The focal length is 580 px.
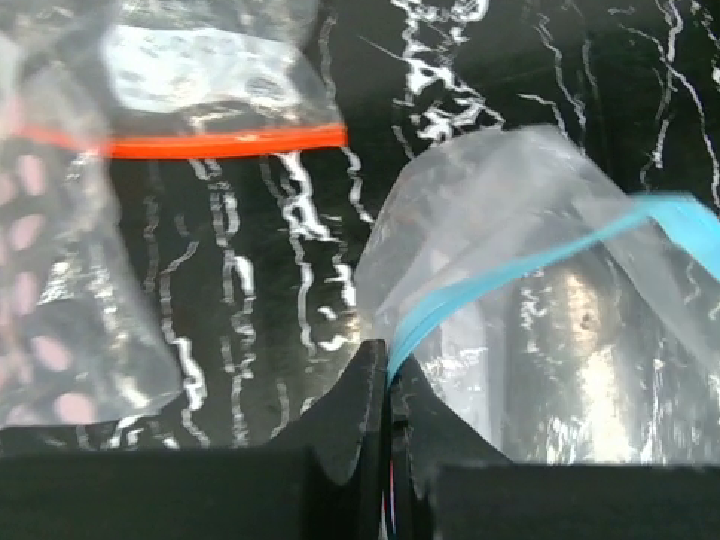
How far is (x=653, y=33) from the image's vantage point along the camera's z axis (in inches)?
12.96

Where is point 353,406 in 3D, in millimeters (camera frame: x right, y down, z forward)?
(-1, 24, 101)

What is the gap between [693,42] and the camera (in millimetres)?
324

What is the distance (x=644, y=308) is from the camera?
13.43 inches

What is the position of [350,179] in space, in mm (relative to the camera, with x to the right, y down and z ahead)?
(-6, -59, 379)

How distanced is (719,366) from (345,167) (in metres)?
0.26

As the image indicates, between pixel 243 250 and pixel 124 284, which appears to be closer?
pixel 124 284

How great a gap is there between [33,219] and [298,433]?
1.119 ft

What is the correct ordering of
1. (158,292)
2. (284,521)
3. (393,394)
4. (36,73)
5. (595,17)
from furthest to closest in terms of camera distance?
1. (158,292)
2. (36,73)
3. (595,17)
4. (393,394)
5. (284,521)

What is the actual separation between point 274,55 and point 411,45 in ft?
0.28

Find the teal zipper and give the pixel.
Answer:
[515,272]

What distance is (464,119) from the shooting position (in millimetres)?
359

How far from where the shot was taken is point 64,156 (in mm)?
370

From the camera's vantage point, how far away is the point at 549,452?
35.3cm

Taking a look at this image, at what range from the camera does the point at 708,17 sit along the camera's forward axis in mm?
321

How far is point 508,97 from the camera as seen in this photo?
1.154 feet

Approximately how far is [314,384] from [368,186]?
0.14 m

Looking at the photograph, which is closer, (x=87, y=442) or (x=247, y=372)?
(x=247, y=372)
